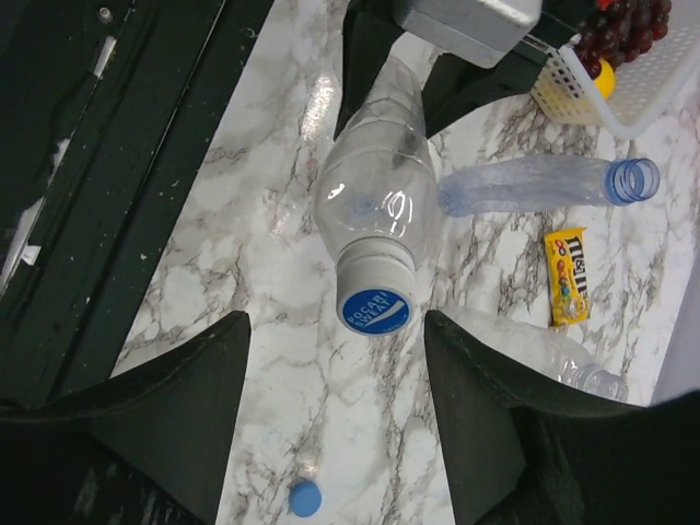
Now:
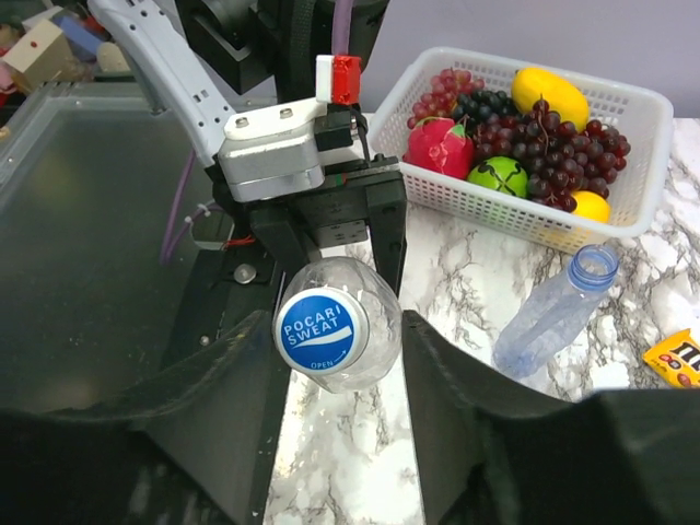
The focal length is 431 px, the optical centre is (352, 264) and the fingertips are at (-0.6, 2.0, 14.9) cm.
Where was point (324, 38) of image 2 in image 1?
out of view
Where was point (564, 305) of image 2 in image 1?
[568, 195]
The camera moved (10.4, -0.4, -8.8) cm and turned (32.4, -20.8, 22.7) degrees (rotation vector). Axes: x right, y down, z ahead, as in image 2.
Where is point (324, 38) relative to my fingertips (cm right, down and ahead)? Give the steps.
In image 1: out of view, so can't triangulate
Estimated depth ≈ 22.0 cm
Right of the camera = (x − centre x) × depth ÷ focal length = (324 − 352) × 22.0 ÷ 431 = -1.4 cm
Down from the camera = (y − centre y) × depth ÷ focal length = (38 − 264) × 22.0 ÷ 431 = -11.5 cm
Offset = (right, down, depth) − fingertips = (-1.4, -11.5, 22.0) − (-0.6, 2.0, 14.9) = (-0.8, -13.5, 7.1) cm
Would the fingertips close on that exact spot? no
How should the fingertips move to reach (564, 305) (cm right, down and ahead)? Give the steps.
In image 1: (568, 195)
Lens distortion: small
With the camera's turn undone = (568, 195) rotated by (-32.4, 20.8, -22.7) degrees = (815, 314)
Shift in x = 815 − 564 = 251 px
Pixels from centre = 815 − 352 = 463 px
Depth = (focal length × move right − pixels from centre × move ahead) ÷ shift = (431 × 10.4 − 463 × (-8.8)) ÷ 251 = (4482.4 − (-4074.4)) ÷ 251 = 8556.8 ÷ 251 = 34.1 cm
Right of the camera = (x − centre x) × depth ÷ focal length = (564 − 352) × 34.1 ÷ 431 = 16.8 cm
Down from the camera = (y − centre y) × depth ÷ focal length = (305 − 264) × 34.1 ÷ 431 = 3.2 cm
Offset = (right, down, depth) − fingertips = (16.8, 3.2, 34.1) − (-0.6, 2.0, 14.9) = (17.4, 1.2, 19.2) cm
Would the fingertips close on that exact spot? no
